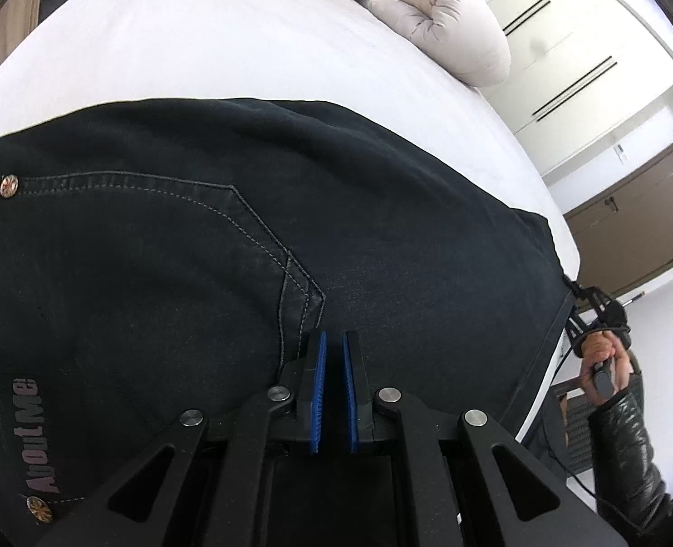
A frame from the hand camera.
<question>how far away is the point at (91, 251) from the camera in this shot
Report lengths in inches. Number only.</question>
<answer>3.5</answer>
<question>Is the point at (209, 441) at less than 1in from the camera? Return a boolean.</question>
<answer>False</answer>
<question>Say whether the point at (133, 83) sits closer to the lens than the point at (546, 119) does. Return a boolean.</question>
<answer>True</answer>
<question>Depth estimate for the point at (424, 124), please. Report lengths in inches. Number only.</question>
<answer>15.5</answer>
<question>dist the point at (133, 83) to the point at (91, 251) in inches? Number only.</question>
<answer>6.5</answer>
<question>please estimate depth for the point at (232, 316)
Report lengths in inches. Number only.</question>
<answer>4.7</answer>
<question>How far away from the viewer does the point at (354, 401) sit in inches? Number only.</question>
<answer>3.3</answer>
